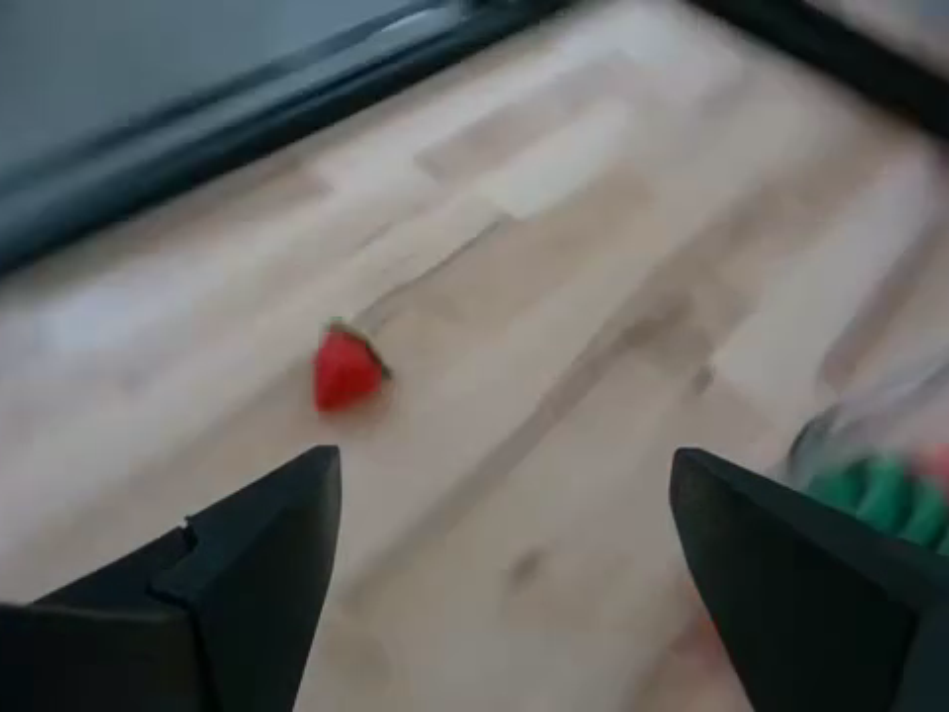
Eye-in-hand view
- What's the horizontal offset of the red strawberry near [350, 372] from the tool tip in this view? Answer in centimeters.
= left 5.7
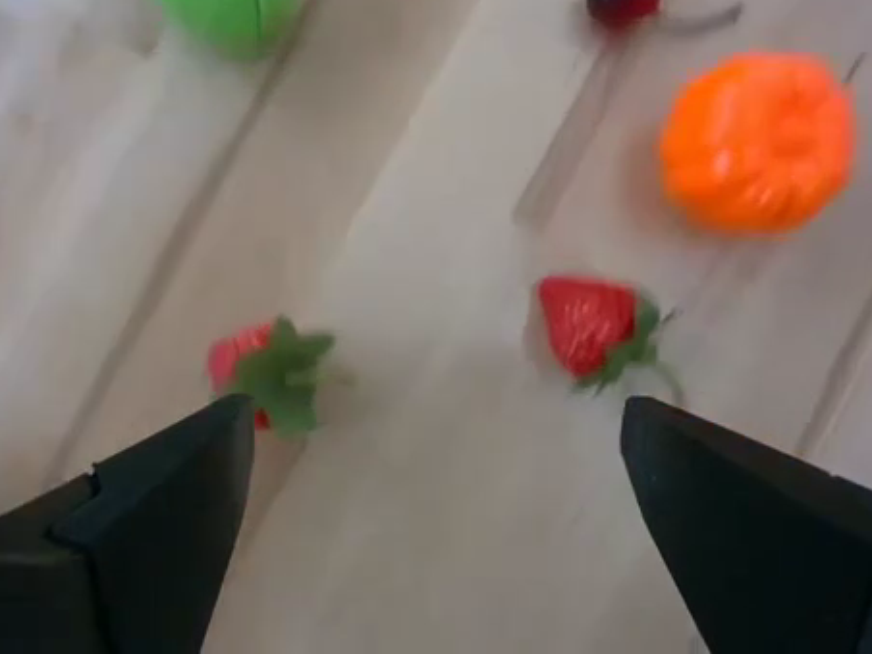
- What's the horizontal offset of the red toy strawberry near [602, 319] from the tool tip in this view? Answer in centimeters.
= right 5.2
